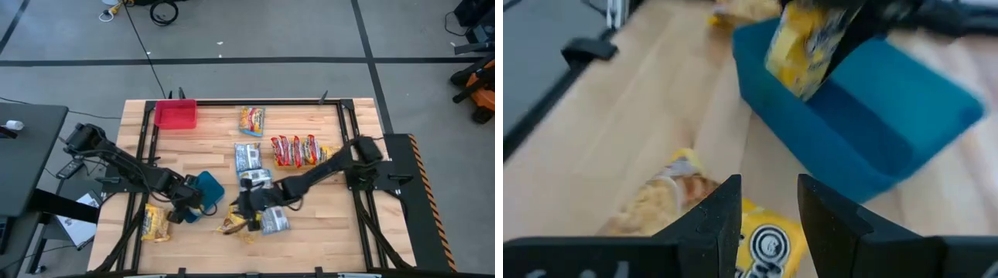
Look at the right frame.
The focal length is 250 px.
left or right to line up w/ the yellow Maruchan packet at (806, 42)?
It's right for the yellow Maruchan packet at (806, 42).

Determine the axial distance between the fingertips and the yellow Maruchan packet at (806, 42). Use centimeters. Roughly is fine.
Roughly 11 cm.

